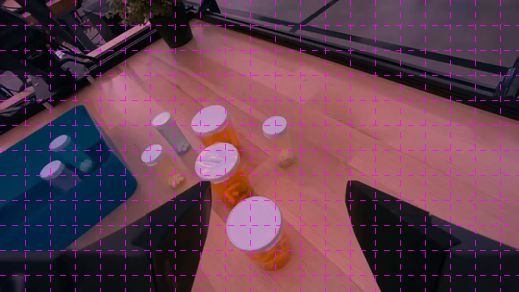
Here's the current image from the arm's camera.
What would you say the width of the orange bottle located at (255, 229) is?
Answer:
approximately 4.4 cm
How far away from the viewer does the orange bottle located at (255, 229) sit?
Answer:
approximately 21.3 cm
